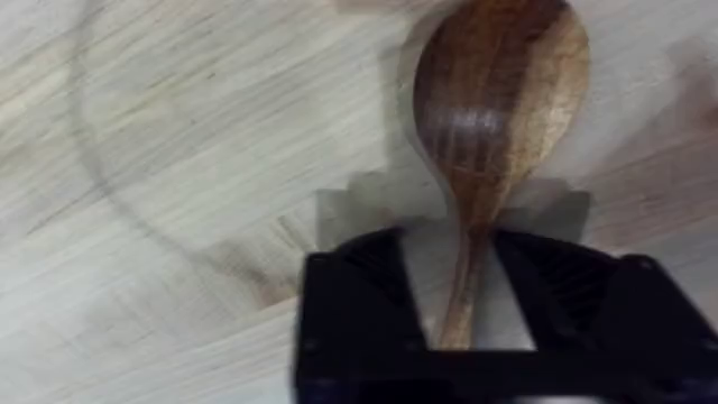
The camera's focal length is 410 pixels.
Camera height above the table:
18.2 cm
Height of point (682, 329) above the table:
10.3 cm
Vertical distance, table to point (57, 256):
0.0 cm
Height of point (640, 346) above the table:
10.8 cm
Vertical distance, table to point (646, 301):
9.1 cm
